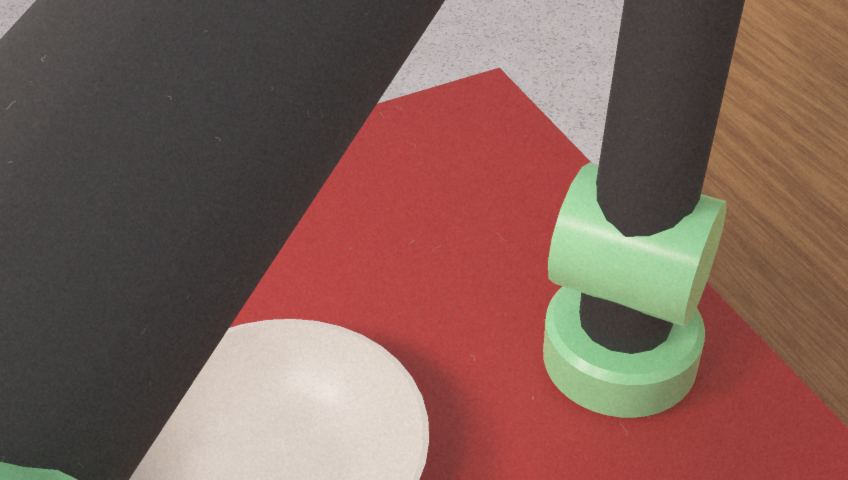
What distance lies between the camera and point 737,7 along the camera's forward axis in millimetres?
441

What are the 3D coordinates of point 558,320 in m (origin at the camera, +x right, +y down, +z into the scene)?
(0.073, 0.044, 0.574)

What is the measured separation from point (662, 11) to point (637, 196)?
0.092 metres

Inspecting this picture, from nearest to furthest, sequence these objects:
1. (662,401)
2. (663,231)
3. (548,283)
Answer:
(663,231) < (662,401) < (548,283)

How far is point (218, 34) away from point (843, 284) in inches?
31.07

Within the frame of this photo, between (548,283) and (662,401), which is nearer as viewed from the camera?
(662,401)

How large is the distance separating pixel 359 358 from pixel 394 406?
35 millimetres

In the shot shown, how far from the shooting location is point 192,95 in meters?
0.138

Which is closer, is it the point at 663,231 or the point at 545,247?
the point at 663,231

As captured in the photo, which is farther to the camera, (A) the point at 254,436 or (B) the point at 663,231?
(A) the point at 254,436

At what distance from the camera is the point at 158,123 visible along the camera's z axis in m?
0.135

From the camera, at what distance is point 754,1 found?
0.832 m

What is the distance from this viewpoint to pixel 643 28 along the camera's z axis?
17.63 inches

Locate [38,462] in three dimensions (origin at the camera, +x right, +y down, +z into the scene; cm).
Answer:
(-4.4, 2.6, 12.2)

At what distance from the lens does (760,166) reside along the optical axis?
2.921 ft

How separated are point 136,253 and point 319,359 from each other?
1.472 feet

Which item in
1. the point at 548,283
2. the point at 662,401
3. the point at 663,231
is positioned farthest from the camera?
the point at 548,283

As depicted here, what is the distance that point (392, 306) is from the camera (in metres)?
0.633

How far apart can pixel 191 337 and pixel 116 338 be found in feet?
0.042

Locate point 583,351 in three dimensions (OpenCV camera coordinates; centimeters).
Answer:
(8.4, 5.9, 55.7)

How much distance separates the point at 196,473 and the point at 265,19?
43.6 cm

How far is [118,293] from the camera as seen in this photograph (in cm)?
12.9

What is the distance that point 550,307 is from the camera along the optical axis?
584 mm
